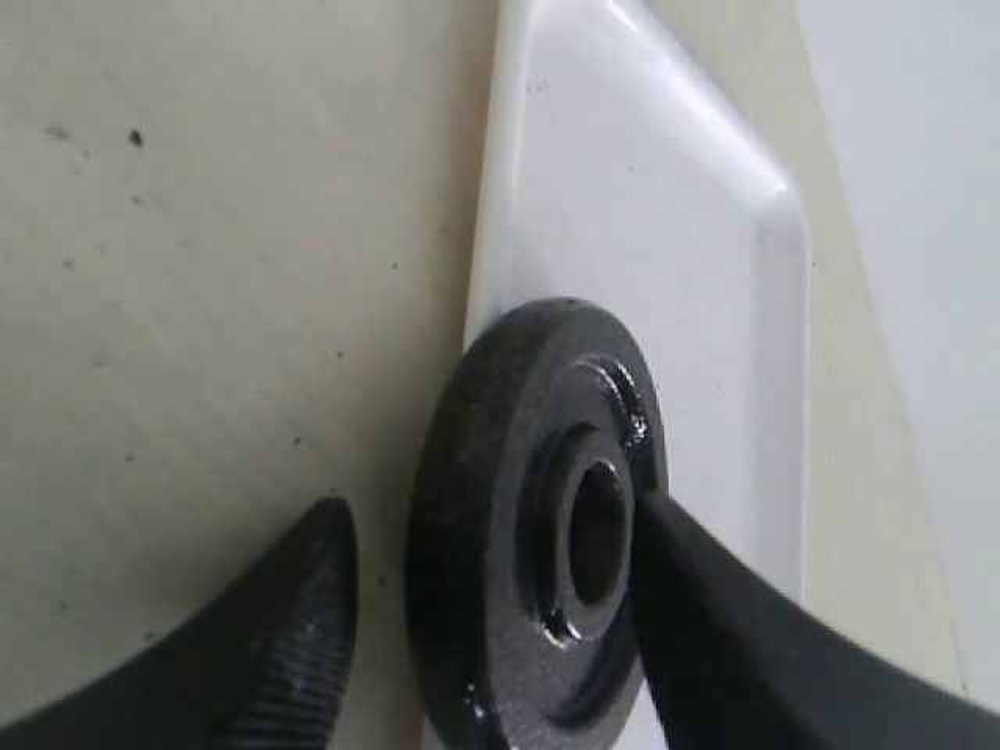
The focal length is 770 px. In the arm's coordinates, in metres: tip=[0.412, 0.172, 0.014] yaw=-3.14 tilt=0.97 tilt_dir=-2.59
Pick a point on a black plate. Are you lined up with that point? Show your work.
Black plate: at (471, 594)
Going straight down, the gripper lands at: (493, 545)
Offset right in the image: about -0.004 m
Offset up in the image: about -0.006 m
Image right, in the arm's axes = (cos(yaw), sin(yaw)) = (cos(-3.14), sin(-3.14)) = (-1.000, -0.002)
Image up, in the arm's axes = (-sin(yaw), cos(yaw)) = (0.002, -1.000)
Move = offset right * image right + offset up * image up = -0.004 * (-1.000, -0.002) + (-0.006) * (0.002, -1.000) = (0.004, 0.006) m
Target = tip + move = (0.412, 0.172) + (0.004, 0.006) = (0.416, 0.178) m
Length of the move = sqrt(0.004^2 + 0.006^2) = 0.007 m
Lined up (within 0.02 m)? 0.007 < 0.02, so yes
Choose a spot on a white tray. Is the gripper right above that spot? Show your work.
White tray: at (657, 235)
Going straight down, the gripper lands at: (493, 545)
Offset right in the image: about 0.105 m
Offset up in the image: about 0.073 m
Image right, in the arm's axes = (cos(yaw), sin(yaw)) = (cos(-3.14), sin(-3.14)) = (-1.000, -0.002)
Image up, in the arm's axes = (-sin(yaw), cos(yaw)) = (0.002, -1.000)
Move = offset right * image right + offset up * image up = 0.105 * (-1.000, -0.002) + 0.073 * (0.002, -1.000) = (-0.105, -0.073) m
Target = tip + move = (0.412, 0.172) + (-0.105, -0.073) = (0.307, 0.099) m
Length of the move = sqrt((-0.105)^2 + (-0.073)^2) = 0.128 m
Lined up (within 0.02 m)? 0.128 >= 0.02, so no
